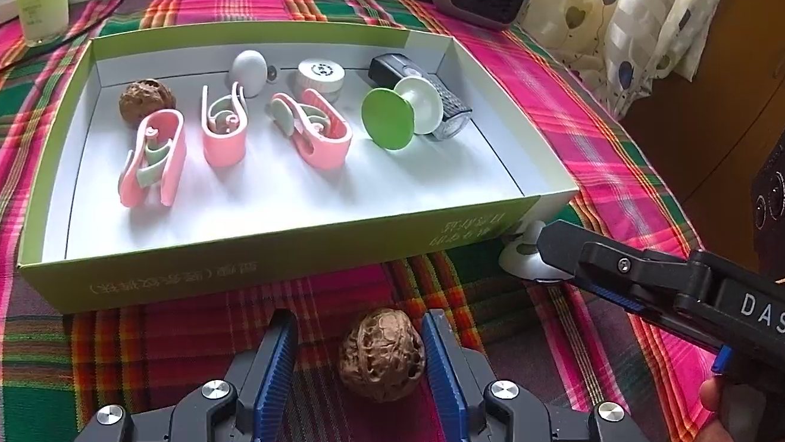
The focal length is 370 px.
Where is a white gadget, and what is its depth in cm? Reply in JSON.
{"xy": [519, 254], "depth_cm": 15.9}
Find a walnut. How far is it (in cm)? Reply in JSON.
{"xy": [382, 362], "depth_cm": 10.4}
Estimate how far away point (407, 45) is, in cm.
22.9
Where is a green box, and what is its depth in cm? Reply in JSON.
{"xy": [252, 265], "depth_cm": 11.7}
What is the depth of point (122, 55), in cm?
16.0
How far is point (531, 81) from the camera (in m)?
0.321
